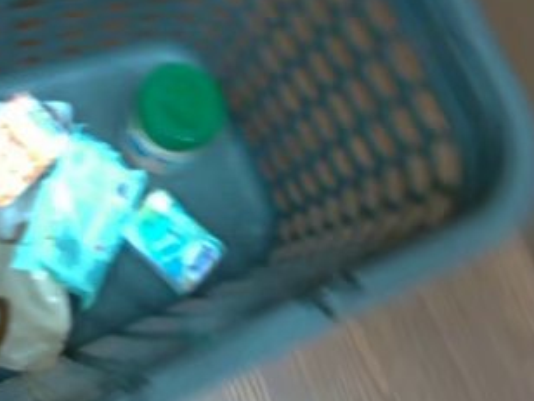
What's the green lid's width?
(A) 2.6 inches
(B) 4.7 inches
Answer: A
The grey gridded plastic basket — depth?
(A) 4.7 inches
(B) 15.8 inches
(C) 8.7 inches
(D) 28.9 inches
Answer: B
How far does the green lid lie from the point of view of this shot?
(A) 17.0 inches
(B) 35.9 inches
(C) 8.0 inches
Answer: A
